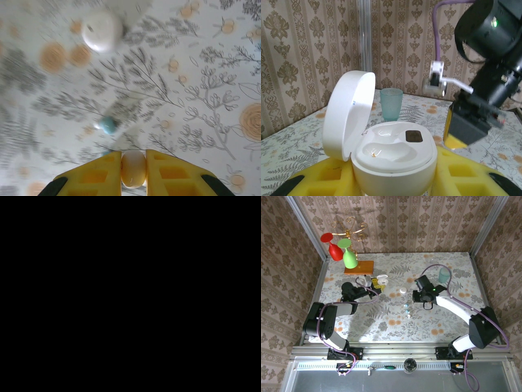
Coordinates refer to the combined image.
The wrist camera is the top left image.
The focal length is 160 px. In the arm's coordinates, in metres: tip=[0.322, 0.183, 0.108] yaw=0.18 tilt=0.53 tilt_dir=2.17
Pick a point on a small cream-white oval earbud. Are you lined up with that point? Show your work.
Small cream-white oval earbud: pixel (133, 167)
Where the gripper would land: (133, 158)
Gap right in the image ≈ 0.003 m
Gap up in the image ≈ -0.001 m
Image right, in the arm's axes = (cos(yaw), sin(yaw)) = (cos(0.18), sin(0.18)) = (0.984, 0.179)
Image up, in the arm's axes = (-sin(yaw), cos(yaw)) = (-0.179, 0.984)
Move = gap right × image right + gap up × image up = 0.003 × (0.984, 0.179) + (-0.001) × (-0.179, 0.984) = (0.003, 0.000) m
Target = tip + move = (0.322, 0.183) + (0.003, 0.000) = (0.325, 0.183) m
Length of the move = √(0.003² + 0.000²) = 0.003 m
Lined up (within 0.02 m)? 0.003 < 0.02, so yes
